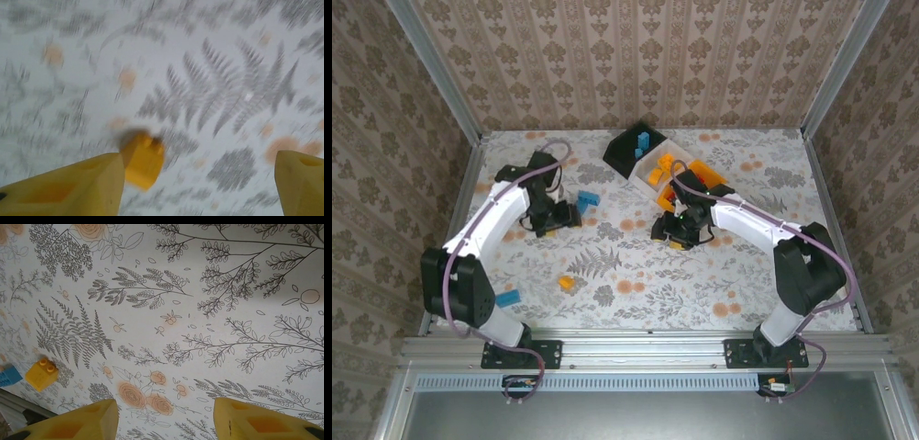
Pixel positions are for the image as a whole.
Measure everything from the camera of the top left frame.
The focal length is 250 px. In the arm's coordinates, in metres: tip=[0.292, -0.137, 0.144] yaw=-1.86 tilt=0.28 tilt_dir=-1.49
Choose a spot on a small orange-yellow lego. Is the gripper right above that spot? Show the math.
Small orange-yellow lego: at (143, 158)
Spot straight below the gripper: (157, 62)
Error right in the image ≈ -0.020 m
Error up in the image ≈ -0.082 m
Image right, in the arm's axes = (cos(yaw), sin(yaw)) = (cos(-1.86), sin(-1.86)) = (-0.285, -0.958)
Image up, in the arm's axes = (-sin(yaw), cos(yaw)) = (0.958, -0.285)
Move = error right × image right + error up × image up = -0.020 × (-0.285, -0.958) + (-0.082) × (0.958, -0.285) = (-0.073, 0.043) m
Target = tip + move = (0.292, -0.137) + (-0.073, 0.043) = (0.219, -0.094) m
Distance to move = √((-0.073)² + 0.043²) = 0.085 m
Lined up (within 0.02 m)? 0.085 ≥ 0.02, so no
